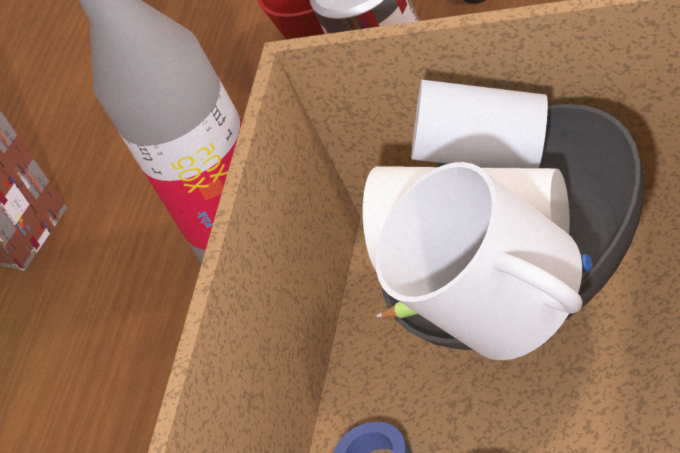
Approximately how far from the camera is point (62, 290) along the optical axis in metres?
1.309

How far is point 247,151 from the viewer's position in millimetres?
1077

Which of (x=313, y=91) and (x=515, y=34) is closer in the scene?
(x=515, y=34)

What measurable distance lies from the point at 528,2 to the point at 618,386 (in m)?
0.380

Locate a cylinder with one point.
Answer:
(479, 126)

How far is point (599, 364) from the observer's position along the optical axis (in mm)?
1090

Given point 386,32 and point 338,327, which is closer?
point 386,32

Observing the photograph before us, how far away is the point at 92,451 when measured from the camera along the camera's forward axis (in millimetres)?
1193

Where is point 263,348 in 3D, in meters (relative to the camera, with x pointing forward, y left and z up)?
(1.072, 0.047, -0.075)

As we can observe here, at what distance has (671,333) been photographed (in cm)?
108.7

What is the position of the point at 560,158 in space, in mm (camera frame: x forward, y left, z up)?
(1103, -139, 43)

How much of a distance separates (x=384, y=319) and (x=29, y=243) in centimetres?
31.6

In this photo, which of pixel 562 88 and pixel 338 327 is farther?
pixel 338 327

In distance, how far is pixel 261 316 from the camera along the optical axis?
3.521 feet

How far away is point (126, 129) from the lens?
114.1 centimetres

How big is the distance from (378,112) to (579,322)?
192 mm

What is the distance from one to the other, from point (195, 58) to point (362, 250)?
193 millimetres

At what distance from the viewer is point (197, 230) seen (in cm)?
120.8
